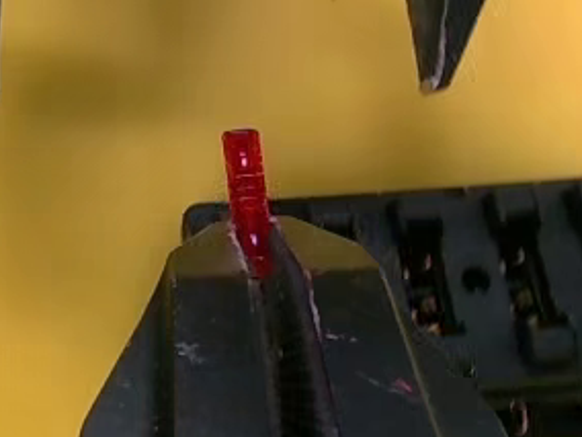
### Say whether the spot at pixel (x=433, y=78) is located less than 0.06 m from the camera that shot this.
No.

### Estimate how far the spot at pixel (x=484, y=263) lies from the spot at pixel (x=431, y=236) in the physical scene. Reply in plain English.
I get 0.010 m.

### Compute the norm of the vector from the spot at pixel (x=226, y=25) to the spot at pixel (x=414, y=388). Reply in plain English.
That's roughly 0.131 m.

### Between the spot at pixel (x=455, y=271) and the spot at pixel (x=226, y=25), which is nearer the lens? Reply in plain English.
The spot at pixel (x=455, y=271) is closest.

